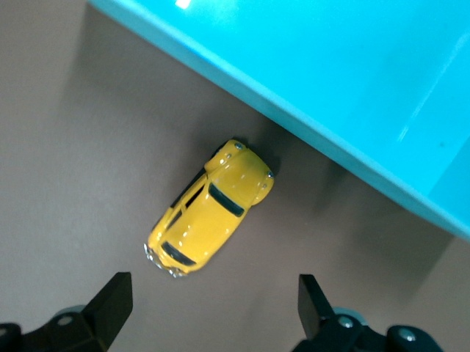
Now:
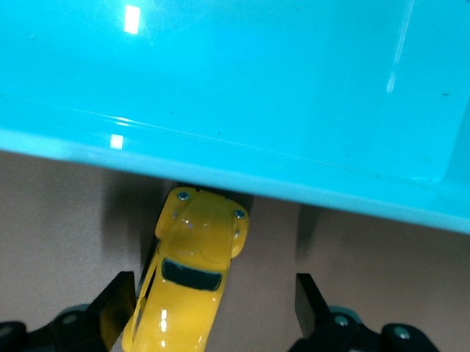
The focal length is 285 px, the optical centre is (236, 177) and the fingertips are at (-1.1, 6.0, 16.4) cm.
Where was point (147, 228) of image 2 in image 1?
[197, 162]
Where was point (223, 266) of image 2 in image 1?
[247, 204]
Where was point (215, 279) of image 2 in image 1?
[239, 210]
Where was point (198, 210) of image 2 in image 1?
[245, 160]
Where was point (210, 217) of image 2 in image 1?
[251, 167]
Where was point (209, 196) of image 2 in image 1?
[254, 154]
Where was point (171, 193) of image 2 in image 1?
[229, 141]
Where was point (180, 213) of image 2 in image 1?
[233, 156]
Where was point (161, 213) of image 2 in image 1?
[216, 152]
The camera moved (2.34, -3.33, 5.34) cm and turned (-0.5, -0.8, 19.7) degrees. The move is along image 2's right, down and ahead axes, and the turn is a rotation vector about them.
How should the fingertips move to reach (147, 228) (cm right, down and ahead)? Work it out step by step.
In image 1: (197, 162)
Lens distortion: small
Corrected for the turn = (197, 162) rotated by (0.5, 0.8, -19.7) degrees = (198, 173)
Shift in y = 173 − 228 = -55 px
Pixels from centre = 173 − 177 = -4 px
Depth = (focal length × move down − pixels from centre × move ahead) / shift = (285 × (-3.33) − (-4) × 5.34) / (-55) = (-949.05 − (-21.36)) / (-55) = -927.69 / (-55) = 16.9 cm
Right of the camera = (x − centre x) × depth / focal length = (147 − 236) × 16.9 / 285 = -5.3 cm
Down from the camera = (y − centre y) × depth / focal length = (228 − 177) × 16.9 / 285 = 3.0 cm
Offset = (right, down, depth) − fingertips = (-5.3, 3.0, 16.9) − (-1.1, 6.0, 16.4) = (-4.2, -3.0, 0.5) cm
Is that point where the fingertips would close? no
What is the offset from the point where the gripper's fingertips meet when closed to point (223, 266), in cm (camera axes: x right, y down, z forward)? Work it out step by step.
In image 1: (247, 204)
Lens distortion: small
Corrected for the turn = (247, 204) rotated by (0.5, 0.8, -19.7) degrees = (259, 196)
Shift in y = 196 − 266 = -70 px
Pixels from centre = 196 − 177 = 19 px
Depth = (focal length × move down − pixels from centre × move ahead) / shift = (285 × (-3.33) − 19 × 5.34) / (-70) = (-949.05 − 101.46) / (-70) = -1050.51 / (-70) = 15.0 cm
Right of the camera = (x − centre x) × depth / focal length = (223 − 236) × 15.0 / 285 = -0.7 cm
Down from the camera = (y − centre y) × depth / focal length = (266 − 177) × 15.0 / 285 = 4.7 cm
Offset = (right, down, depth) − fingertips = (-0.7, 4.7, 15.0) − (-1.1, 6.0, 16.4) = (0.4, -1.3, -1.4) cm
Is that point where the fingertips would close? maybe
